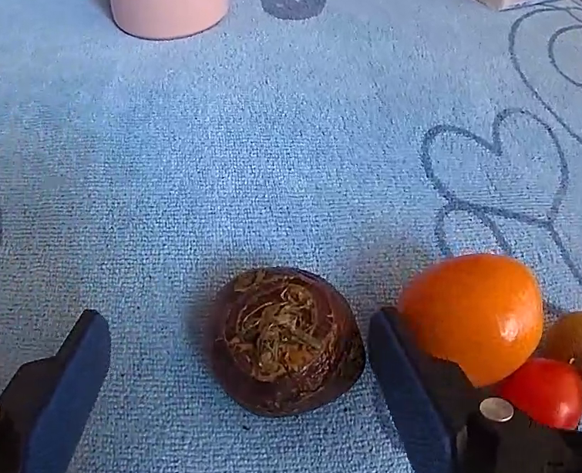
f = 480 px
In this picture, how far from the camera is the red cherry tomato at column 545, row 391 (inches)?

4.3 in

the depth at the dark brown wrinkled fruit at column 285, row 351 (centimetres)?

11.1 cm

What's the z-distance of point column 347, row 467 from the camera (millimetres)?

115 mm

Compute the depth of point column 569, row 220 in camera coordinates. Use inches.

6.6 in

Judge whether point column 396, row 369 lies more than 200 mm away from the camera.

nope

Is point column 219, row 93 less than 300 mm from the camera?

yep

